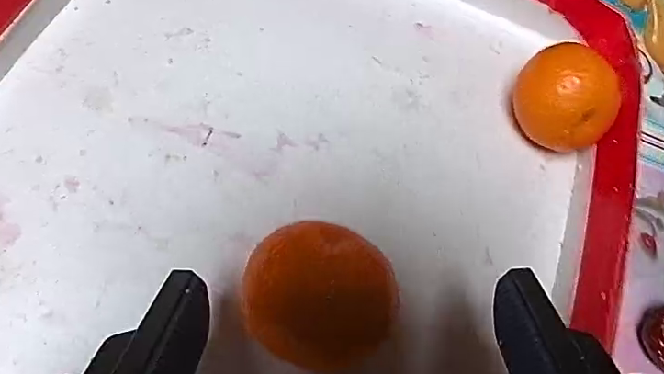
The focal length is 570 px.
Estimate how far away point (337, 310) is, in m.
0.12
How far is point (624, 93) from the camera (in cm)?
18.0
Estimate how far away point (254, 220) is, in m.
0.16
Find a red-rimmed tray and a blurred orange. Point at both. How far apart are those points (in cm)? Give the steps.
Red-rimmed tray: at (609, 193), depth ~ 16.3 cm
Blurred orange: at (320, 296), depth ~ 11.7 cm
Gap across the image ~ 8.9 cm
Depth gap = 16.3 - 11.7 = 4.6 cm
Straight-line distance = sqrt(gap across the image**2 + depth gap**2) = sqrt(8.9**2 + 4.6**2) = 10.0 cm
